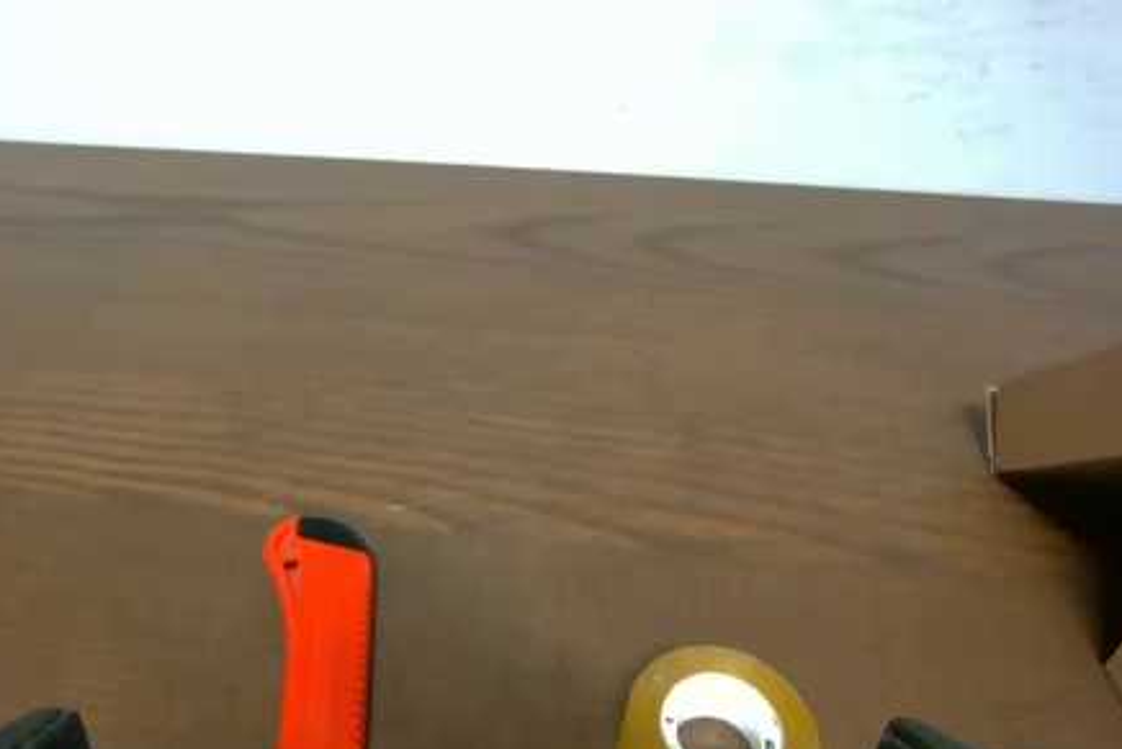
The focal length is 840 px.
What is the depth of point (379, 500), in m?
0.33
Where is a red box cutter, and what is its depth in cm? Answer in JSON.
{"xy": [322, 567], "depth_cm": 27.8}
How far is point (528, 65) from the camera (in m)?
0.52
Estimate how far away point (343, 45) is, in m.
0.53
